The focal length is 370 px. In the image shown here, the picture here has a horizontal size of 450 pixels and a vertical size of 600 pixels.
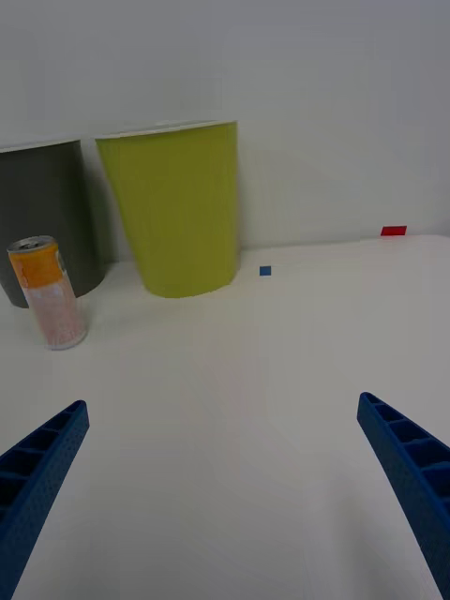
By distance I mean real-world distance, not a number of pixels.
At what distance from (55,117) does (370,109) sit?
501 mm

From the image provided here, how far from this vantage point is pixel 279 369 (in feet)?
1.248

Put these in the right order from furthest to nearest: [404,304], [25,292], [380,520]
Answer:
[404,304] → [25,292] → [380,520]

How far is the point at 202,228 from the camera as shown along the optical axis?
1.635 feet

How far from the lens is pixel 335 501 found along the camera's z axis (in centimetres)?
25.2

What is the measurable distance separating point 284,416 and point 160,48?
53.6cm

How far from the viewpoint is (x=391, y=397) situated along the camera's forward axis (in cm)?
32.9

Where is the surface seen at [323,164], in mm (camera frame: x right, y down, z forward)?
(167, -227, 610)

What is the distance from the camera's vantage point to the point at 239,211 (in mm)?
658

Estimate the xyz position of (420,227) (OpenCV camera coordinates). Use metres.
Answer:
(0.358, -0.134, 0.664)

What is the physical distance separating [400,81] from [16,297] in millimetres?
670

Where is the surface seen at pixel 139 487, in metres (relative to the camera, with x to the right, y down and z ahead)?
(-0.064, 0.142, 0.278)

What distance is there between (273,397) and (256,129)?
436 millimetres

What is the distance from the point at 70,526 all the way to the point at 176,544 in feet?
0.259

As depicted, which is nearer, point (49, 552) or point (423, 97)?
point (49, 552)

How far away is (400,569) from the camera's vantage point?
0.697 ft

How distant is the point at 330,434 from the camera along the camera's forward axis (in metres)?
0.302

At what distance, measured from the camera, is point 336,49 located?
524 mm

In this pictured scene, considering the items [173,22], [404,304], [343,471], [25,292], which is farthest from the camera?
[173,22]

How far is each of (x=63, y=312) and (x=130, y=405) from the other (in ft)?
0.514

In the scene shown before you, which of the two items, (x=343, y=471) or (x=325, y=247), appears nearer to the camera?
(x=343, y=471)

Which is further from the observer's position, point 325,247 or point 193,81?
point 325,247

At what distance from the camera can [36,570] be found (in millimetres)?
234
